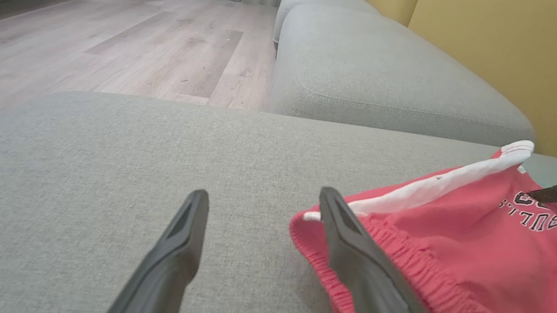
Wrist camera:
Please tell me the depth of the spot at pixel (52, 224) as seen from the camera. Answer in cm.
19.3 cm.
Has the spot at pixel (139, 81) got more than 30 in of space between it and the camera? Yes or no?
Yes.
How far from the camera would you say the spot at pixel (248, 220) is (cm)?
22.1 cm.
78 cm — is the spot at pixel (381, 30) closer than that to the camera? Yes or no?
No.
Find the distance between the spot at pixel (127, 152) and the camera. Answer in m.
0.271 m.
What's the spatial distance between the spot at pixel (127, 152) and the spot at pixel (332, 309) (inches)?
9.0 in.
